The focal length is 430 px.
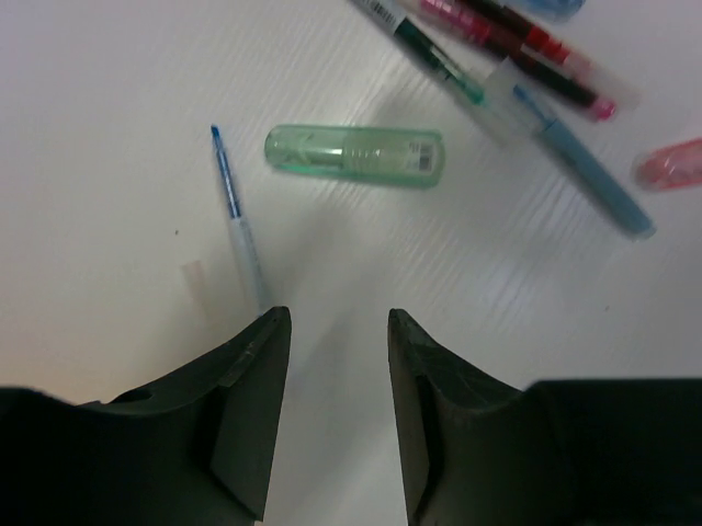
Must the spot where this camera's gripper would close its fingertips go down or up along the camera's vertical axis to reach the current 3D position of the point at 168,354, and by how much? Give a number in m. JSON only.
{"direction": "down", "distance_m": 0.027}

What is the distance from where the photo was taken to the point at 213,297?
0.212 m

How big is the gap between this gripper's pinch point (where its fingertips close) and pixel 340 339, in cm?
7.4

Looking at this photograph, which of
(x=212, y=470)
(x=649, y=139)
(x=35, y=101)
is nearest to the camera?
(x=212, y=470)

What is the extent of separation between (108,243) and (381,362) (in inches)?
5.80

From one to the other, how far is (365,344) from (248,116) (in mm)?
127

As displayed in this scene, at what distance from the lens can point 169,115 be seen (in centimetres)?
20.1

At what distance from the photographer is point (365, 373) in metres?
0.225

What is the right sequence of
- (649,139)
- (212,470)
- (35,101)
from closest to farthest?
(212,470), (35,101), (649,139)

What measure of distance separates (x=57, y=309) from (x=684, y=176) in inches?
12.85

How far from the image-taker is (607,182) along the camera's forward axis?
21.8 cm

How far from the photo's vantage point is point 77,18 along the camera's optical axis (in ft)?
0.630

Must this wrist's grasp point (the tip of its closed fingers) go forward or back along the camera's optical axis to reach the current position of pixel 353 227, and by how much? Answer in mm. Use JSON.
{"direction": "forward", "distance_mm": 65}

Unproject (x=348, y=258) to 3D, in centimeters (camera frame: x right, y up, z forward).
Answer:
(-0.3, 0.5, 21.7)

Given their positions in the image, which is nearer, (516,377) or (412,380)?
(412,380)

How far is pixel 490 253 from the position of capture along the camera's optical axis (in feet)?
0.734

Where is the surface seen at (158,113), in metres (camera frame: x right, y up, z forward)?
(-0.092, 0.073, 0.200)

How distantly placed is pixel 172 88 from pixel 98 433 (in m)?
0.195

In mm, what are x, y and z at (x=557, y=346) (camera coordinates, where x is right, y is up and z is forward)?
(112, -43, 233)

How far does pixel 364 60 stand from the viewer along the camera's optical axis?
0.206 meters

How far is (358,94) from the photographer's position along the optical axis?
0.682 ft

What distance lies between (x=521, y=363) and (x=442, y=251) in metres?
0.077

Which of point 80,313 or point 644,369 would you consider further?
point 644,369

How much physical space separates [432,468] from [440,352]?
3.9 centimetres

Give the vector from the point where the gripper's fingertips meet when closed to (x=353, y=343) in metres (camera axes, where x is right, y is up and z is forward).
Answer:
(0.006, -0.022, 0.073)

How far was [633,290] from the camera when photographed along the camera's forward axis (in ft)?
0.767
